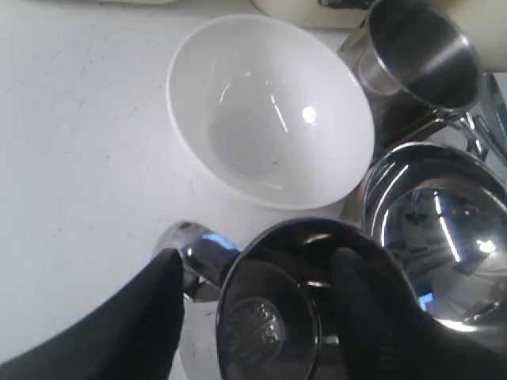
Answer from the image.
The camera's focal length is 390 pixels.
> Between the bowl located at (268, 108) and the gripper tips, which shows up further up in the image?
The bowl located at (268, 108) is further up in the image.
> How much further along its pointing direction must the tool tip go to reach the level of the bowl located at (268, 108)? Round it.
Estimated 16 centimetres.
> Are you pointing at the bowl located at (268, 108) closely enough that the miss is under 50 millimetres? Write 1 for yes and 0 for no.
1
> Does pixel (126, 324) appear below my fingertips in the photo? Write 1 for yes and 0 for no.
1.
